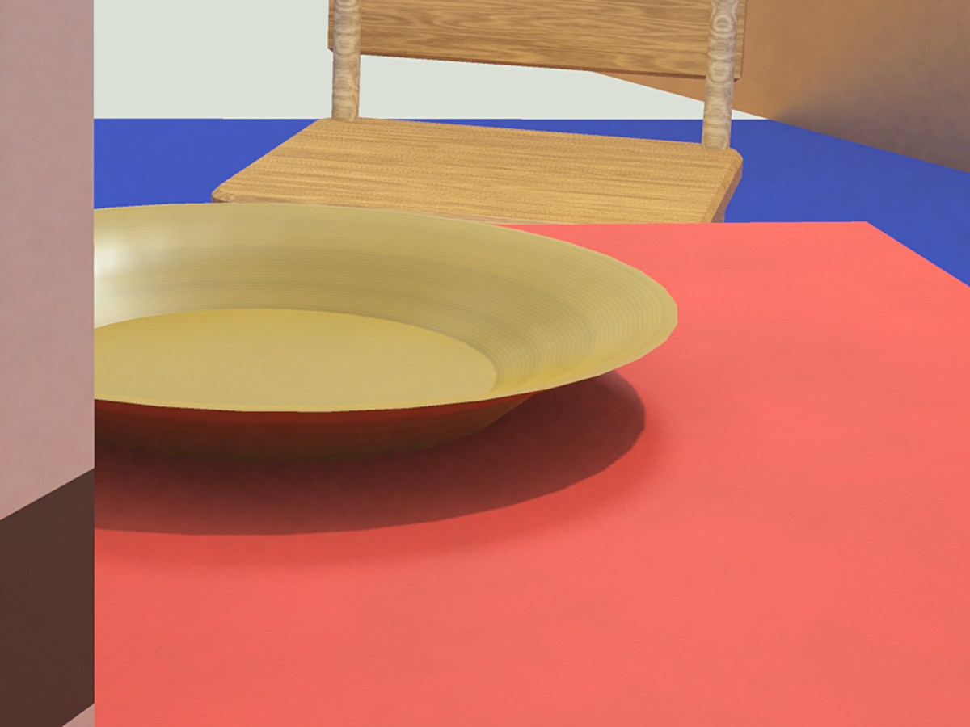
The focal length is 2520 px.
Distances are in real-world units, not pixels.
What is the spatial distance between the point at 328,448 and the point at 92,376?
229 mm

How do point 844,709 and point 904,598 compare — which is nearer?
point 844,709

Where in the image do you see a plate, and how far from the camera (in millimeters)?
[343,327], 527 millimeters

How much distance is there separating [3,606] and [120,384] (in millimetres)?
272

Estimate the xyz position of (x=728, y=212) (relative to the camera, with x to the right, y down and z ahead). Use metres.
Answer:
(0.424, -0.264, 4.379)

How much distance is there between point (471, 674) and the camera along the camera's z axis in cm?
36.2

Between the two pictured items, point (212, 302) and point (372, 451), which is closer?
point (372, 451)

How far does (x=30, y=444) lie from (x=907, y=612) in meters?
0.212

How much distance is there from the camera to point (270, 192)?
2.215 meters

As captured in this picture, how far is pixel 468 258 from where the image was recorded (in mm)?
545

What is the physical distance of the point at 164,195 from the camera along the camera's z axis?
4.323m

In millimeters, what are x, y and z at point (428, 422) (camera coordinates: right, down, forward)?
(-10, 10, 448)

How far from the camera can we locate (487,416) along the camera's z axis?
46.2cm

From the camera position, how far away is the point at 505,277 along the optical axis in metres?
0.535

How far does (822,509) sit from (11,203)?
0.259 meters

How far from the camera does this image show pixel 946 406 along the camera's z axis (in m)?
0.503

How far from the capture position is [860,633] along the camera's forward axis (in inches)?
15.11

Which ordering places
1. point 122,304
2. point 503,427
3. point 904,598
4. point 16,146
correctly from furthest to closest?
point 122,304 → point 503,427 → point 904,598 → point 16,146
